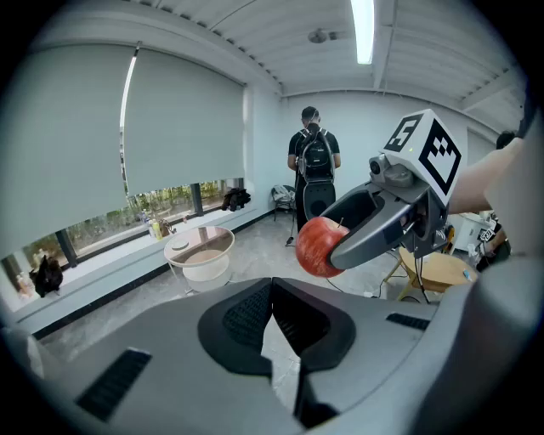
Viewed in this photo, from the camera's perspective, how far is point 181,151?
1260mm

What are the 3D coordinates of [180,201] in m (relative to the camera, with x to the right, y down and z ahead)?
(-1.286, -0.218, 1.578)

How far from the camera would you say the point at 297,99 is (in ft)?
7.333

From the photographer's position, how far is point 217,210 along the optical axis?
2.028 m

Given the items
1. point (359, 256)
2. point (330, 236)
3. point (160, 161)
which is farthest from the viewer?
point (160, 161)

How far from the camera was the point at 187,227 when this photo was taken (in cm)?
142.7

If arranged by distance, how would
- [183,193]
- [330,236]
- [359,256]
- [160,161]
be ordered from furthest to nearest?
1. [183,193]
2. [160,161]
3. [330,236]
4. [359,256]

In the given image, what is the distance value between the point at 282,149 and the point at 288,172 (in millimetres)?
566

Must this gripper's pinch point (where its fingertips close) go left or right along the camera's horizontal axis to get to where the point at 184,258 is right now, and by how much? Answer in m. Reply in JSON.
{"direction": "left", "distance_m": 0.682}

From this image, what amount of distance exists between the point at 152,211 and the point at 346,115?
11.817 feet

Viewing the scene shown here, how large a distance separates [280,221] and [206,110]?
7.476 ft

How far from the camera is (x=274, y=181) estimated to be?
2873 mm

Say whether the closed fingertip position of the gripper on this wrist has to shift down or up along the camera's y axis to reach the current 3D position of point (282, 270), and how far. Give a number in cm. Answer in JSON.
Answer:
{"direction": "down", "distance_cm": 55.5}

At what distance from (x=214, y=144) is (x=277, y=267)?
6.161ft

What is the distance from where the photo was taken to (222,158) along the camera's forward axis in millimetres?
1798

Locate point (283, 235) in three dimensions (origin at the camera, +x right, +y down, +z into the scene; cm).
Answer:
(18.8, 30.9, 211.3)

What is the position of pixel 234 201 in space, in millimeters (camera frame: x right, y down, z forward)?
(-623, -255, 2048)

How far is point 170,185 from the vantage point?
49.37 inches

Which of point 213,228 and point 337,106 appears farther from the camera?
point 337,106

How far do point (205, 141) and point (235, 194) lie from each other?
95.6cm

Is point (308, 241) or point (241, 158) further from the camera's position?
point (241, 158)

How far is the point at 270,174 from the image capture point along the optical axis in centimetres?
266.4

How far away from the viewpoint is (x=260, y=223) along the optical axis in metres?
2.554

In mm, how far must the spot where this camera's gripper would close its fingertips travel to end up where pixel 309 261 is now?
35

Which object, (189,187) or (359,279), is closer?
(359,279)

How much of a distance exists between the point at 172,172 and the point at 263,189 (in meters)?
1.667

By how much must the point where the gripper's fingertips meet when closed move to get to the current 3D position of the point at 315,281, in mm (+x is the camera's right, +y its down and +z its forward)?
(454, 631, 1130)
